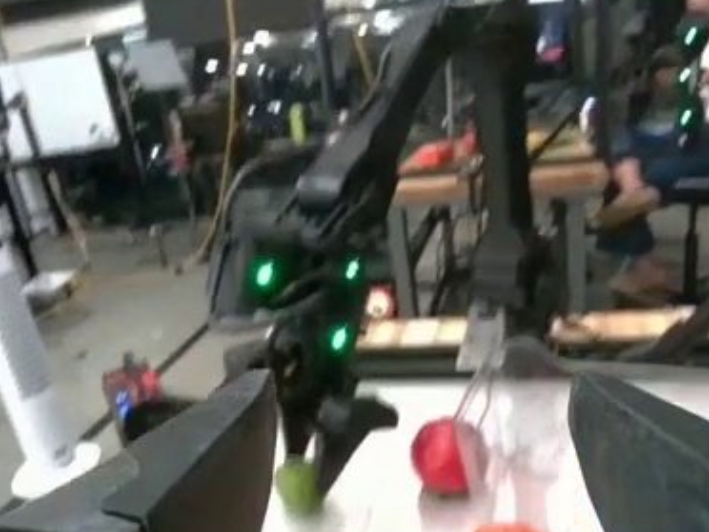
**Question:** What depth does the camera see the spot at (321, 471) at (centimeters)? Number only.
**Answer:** 51.4

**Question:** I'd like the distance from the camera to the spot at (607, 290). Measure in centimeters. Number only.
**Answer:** 243.3

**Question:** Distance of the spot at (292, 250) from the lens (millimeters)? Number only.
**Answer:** 485

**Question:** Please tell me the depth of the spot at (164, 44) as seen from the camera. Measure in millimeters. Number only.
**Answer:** 4588

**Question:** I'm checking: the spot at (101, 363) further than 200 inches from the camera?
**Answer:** no

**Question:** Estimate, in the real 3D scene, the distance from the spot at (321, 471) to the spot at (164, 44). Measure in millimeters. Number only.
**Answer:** 4648

